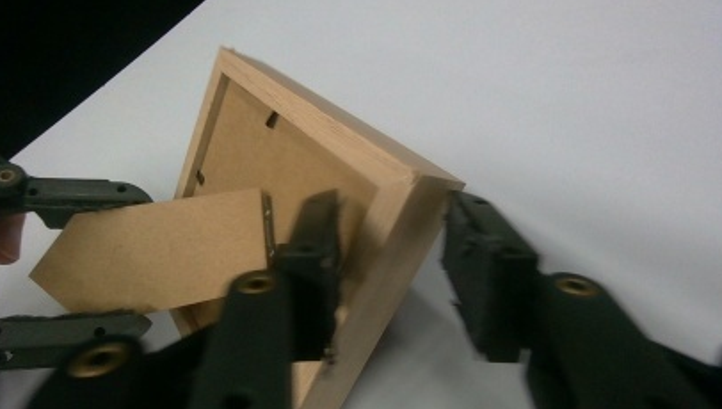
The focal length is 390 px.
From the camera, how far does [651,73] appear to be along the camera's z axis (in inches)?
7.44

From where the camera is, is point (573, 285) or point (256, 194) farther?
point (256, 194)

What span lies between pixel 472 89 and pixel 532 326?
0.179 m

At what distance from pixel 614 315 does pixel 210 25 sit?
44.1 centimetres

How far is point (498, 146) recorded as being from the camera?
0.196 m

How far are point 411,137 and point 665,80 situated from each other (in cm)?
12.3

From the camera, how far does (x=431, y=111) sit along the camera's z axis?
226mm

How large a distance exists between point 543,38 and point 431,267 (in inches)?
6.14

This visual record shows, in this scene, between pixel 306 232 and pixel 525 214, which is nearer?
pixel 306 232

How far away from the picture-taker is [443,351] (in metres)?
0.152

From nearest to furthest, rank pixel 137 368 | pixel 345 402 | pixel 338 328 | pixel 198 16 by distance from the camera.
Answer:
pixel 137 368
pixel 338 328
pixel 345 402
pixel 198 16

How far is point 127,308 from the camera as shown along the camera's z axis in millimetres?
132

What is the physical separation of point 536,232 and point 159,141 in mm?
285

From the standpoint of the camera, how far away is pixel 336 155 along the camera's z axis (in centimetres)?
11.3

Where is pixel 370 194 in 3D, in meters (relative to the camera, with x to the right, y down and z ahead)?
(0.003, -0.003, 0.107)

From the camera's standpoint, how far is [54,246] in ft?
0.450

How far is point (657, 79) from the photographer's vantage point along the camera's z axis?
0.186 meters

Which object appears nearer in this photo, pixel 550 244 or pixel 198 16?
pixel 550 244

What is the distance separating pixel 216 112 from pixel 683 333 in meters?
0.193

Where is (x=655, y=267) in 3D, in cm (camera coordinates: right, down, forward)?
(10.9, 2.3, 14.3)

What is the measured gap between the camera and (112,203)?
139 mm

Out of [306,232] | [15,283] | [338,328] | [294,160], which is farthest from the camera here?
[15,283]

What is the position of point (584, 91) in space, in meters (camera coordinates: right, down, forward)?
(0.113, -0.057, 0.197)
